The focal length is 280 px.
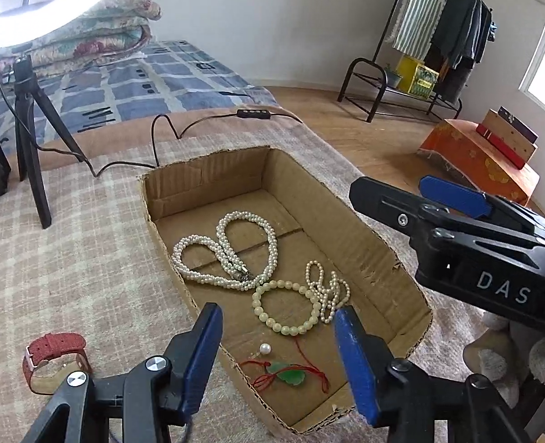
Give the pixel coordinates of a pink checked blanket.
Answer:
(28, 271)

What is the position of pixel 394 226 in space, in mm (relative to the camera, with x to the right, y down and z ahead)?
(57, 2, 122)

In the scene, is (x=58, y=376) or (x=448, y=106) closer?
(x=58, y=376)

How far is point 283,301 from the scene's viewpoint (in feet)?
0.826

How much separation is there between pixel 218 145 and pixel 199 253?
0.222 metres

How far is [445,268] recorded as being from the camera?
0.081 metres

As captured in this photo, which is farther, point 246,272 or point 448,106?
point 448,106

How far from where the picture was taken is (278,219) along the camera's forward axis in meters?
0.325

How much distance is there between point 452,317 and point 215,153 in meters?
0.346

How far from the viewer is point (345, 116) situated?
1654mm

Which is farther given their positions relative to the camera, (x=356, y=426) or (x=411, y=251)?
(x=411, y=251)

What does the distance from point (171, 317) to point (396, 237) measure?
11.72 inches

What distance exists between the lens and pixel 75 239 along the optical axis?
0.811ft

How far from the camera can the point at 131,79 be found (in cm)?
66.0

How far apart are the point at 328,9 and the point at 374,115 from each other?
0.854 metres

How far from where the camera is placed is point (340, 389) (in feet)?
0.643

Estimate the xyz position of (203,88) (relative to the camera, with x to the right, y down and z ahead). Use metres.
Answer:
(-0.183, -0.359, 0.672)

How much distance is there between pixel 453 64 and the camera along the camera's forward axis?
5.042 feet
